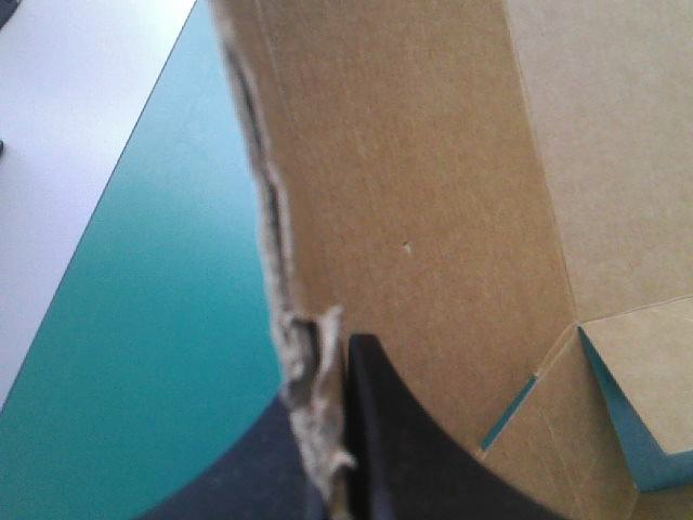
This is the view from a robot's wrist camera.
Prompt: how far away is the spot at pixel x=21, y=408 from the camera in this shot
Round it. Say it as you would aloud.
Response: Forty-nine centimetres

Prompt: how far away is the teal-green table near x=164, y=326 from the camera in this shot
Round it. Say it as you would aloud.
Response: Forty-four centimetres

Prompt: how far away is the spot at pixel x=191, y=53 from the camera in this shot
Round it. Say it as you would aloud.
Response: Forty-eight centimetres

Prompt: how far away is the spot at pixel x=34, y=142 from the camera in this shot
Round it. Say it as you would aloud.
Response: Fifty-five centimetres

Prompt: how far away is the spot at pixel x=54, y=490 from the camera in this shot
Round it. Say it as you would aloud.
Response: Forty-six centimetres

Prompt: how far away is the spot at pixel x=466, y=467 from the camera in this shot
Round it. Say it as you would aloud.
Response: Seven centimetres

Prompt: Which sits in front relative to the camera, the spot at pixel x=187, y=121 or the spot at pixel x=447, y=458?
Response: The spot at pixel x=447, y=458

